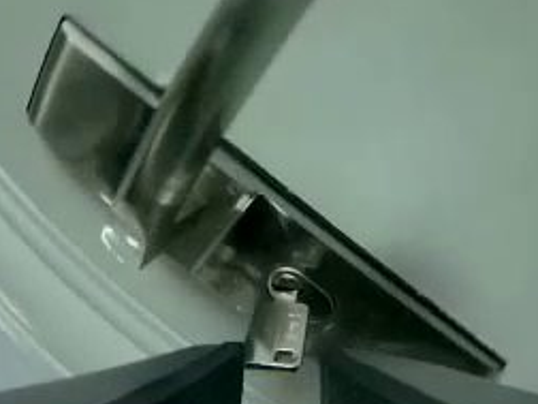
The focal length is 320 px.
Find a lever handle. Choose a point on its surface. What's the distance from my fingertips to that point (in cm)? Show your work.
Where the fingertips would meet: pixel (267, 342), depth ≈ 10.7 cm
Lever handle: pixel (223, 54), depth ≈ 7.5 cm
Forward = object depth − fingertip depth = 7.5 − 10.7 = -3.2 cm
Right of the fingertips ≈ -0.9 cm
Down from the fingertips ≈ -8.6 cm
Distance = √(forward² + right² + down²) = √((-3.2)² + (-0.9)² + (-8.6)²) = 9.2 cm
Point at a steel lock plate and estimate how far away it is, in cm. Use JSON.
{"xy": [357, 272], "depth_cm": 14.8}
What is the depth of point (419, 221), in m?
0.146
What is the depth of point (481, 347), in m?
0.159
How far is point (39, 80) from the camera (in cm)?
16.0
